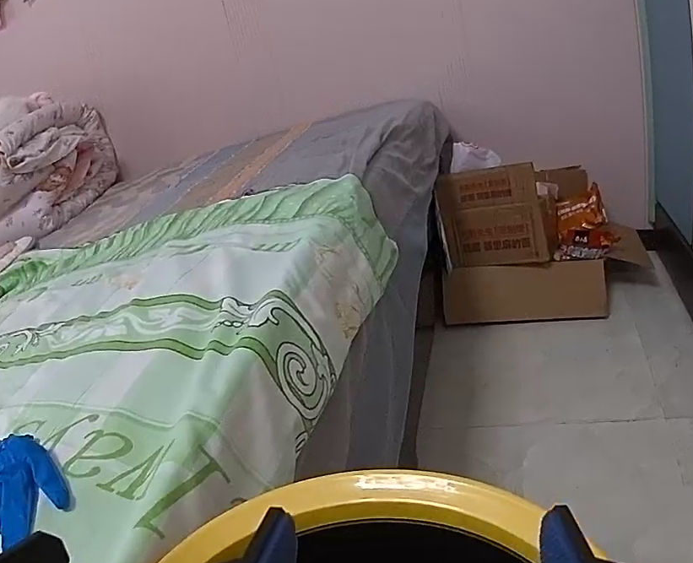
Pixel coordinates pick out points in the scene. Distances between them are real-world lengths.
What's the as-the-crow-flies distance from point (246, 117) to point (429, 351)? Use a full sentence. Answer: The real-world distance between point (246, 117) and point (429, 351) is approximately 1.00m.
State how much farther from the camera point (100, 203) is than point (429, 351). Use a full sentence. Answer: The distance from the camera to point (100, 203) exceeds that to point (429, 351) by 0.32m.
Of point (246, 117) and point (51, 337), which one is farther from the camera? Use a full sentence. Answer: Comparing point (51, 337) with point (246, 117), the object at greater depth is point (246, 117).
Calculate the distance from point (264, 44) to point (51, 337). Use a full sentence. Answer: Measured in 3D, the distance from point (264, 44) to point (51, 337) is 1.24m.
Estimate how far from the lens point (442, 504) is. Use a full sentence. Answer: From the lens, point (442, 504) is about 0.24m away.
